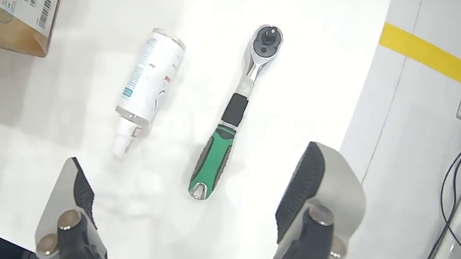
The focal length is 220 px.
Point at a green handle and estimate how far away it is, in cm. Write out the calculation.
Location: (213, 159)
Edge pixels: (196, 199), (227, 126)
Apparent size = sqrt((227 - 196)^2 + (199 - 126)^2) = 79 px
Real size ≈ 8.3 cm
Depth = focal length * real size / apparent size = 220 * 8.3 / 79 = 23.1 cm
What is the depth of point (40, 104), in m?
0.26
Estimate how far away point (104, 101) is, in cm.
25.5
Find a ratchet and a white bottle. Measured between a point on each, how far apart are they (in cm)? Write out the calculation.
Ratchet: pixel (263, 45), depth ≈ 22.6 cm
White bottle: pixel (142, 97), depth ≈ 21.9 cm
Difference across the image ≈ 13.6 cm
Depth difference = 22.6 - 21.9 = 0.7 cm
Straight-line distance = sqrt(difference across the image^2 + depth difference^2) = sqrt(13.6^2 + 0.7^2) = 13.6 cm
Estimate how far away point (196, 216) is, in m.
0.26
